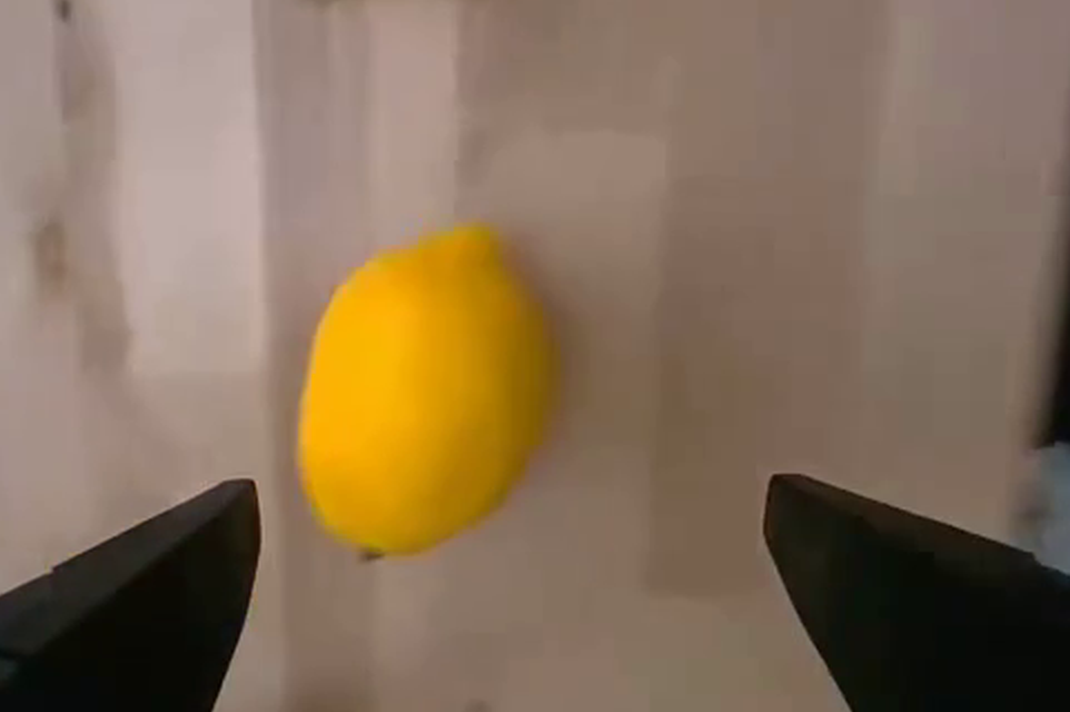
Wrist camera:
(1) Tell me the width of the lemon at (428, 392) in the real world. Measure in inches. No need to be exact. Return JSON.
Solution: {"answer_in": 2}
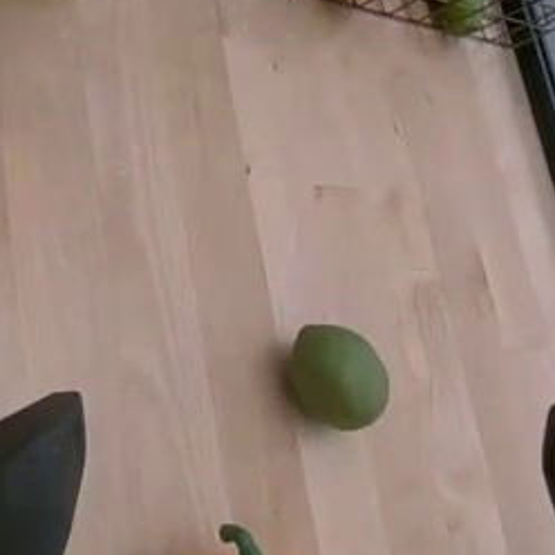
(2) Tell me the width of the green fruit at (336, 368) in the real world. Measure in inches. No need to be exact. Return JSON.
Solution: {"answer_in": 2}
